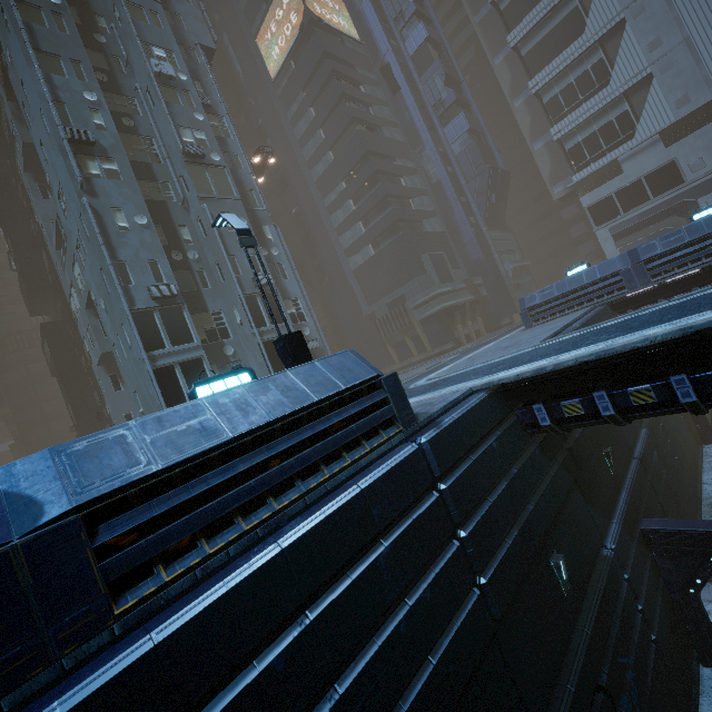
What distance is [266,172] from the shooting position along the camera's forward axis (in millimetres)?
44188

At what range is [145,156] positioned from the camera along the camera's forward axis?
2208cm

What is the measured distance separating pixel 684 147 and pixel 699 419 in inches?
1051

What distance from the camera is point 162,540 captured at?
410 centimetres

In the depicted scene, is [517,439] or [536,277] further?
[536,277]

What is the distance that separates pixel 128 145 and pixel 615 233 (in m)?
45.2

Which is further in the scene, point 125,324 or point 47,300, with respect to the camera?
point 47,300

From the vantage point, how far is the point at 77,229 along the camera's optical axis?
19.0 meters

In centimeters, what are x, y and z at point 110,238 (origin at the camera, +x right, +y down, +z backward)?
(-1224, -586, -1777)

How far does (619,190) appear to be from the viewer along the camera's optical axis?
37.6 metres

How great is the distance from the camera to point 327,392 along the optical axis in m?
6.37

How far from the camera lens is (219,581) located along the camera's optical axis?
4.06 meters

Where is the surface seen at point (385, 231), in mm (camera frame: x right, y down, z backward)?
(3253, -13687, -39281)

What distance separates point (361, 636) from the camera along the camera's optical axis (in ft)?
15.7

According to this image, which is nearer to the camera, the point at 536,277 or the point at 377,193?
the point at 377,193

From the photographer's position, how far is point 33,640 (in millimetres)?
3254

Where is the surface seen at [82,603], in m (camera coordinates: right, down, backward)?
(-2.70, 2.45, -3.53)

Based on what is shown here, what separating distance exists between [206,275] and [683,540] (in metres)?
25.1

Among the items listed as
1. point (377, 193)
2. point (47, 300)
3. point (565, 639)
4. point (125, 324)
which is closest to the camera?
point (565, 639)

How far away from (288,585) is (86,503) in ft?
8.15

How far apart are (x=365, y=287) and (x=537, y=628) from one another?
37655mm

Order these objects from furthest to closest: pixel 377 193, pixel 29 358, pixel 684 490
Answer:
1. pixel 29 358
2. pixel 377 193
3. pixel 684 490

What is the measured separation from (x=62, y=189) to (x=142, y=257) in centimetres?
594
